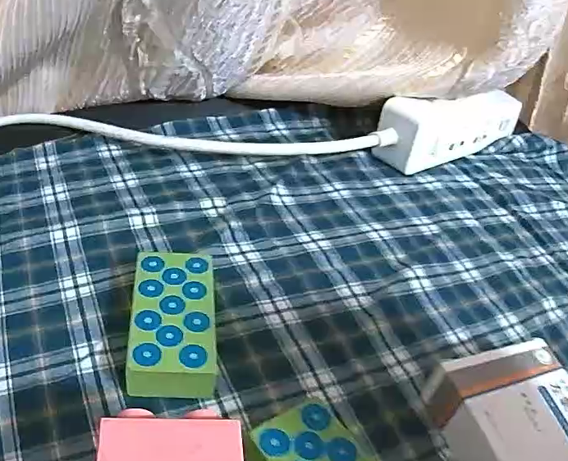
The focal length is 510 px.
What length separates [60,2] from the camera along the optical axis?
0.249 m

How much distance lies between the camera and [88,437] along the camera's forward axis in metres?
0.144

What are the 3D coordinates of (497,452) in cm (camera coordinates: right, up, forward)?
(7.4, -6.6, 14.6)

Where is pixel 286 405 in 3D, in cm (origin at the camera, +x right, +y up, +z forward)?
(0.2, -6.1, 17.0)

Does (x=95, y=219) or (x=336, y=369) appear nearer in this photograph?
(x=336, y=369)

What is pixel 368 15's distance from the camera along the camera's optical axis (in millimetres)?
363

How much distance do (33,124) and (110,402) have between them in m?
0.229

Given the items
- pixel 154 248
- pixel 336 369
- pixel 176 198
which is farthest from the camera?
pixel 176 198

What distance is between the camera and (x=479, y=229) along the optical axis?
0.296 metres

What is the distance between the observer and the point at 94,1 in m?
0.255

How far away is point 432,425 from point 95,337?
0.133 m

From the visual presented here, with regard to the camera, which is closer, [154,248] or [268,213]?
[154,248]

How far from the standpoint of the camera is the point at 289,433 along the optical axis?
145mm

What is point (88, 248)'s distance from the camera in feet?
0.718

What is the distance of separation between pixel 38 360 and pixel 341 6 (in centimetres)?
32.8

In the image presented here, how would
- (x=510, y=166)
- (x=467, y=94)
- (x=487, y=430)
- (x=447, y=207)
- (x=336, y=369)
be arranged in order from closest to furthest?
(x=487, y=430), (x=336, y=369), (x=447, y=207), (x=467, y=94), (x=510, y=166)

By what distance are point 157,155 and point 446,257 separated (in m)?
0.174

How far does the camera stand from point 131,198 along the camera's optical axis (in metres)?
0.256

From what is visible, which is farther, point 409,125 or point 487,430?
point 409,125

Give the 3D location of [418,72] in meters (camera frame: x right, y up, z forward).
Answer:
(0.093, 0.109, 0.323)

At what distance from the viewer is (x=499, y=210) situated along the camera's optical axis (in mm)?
325

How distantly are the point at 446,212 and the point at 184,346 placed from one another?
0.199 meters

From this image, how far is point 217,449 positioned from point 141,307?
0.289 feet
